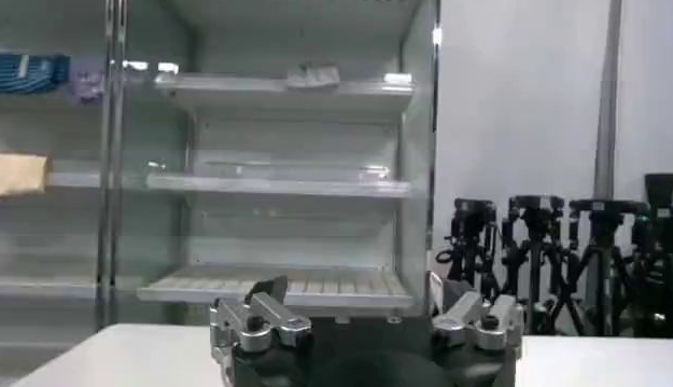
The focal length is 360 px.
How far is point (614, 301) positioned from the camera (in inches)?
49.48

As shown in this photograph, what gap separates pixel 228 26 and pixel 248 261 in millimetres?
1011

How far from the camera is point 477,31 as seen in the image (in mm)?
1795

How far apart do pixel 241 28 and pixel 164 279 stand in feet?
3.52

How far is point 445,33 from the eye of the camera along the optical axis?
70.36 inches

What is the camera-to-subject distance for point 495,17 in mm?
1805

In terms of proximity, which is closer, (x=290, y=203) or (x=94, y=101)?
(x=94, y=101)

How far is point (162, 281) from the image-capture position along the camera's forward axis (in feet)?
4.09

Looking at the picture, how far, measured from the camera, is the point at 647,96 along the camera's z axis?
5.958 ft

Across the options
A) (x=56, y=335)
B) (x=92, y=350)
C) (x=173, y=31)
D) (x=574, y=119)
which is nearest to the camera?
(x=92, y=350)

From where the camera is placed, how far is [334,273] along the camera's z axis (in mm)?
1449

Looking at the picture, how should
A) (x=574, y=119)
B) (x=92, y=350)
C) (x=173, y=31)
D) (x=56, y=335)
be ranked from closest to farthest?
(x=92, y=350)
(x=56, y=335)
(x=173, y=31)
(x=574, y=119)

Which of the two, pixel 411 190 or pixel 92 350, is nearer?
pixel 92 350

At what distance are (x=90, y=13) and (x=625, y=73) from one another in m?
2.43

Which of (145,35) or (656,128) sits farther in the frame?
(656,128)

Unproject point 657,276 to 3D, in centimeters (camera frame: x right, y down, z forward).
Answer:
(125.9, 32.5, 136.6)

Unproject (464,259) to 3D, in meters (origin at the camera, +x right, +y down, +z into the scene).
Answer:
(0.481, 0.247, 1.323)

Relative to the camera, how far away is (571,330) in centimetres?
147.3

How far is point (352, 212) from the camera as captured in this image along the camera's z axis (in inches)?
61.50

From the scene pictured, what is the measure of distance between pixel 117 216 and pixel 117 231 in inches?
1.81

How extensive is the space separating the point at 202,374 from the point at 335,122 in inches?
49.39

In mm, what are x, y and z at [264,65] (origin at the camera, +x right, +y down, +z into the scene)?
(-324, -576, 1606)

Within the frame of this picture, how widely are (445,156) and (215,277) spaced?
119.6 centimetres
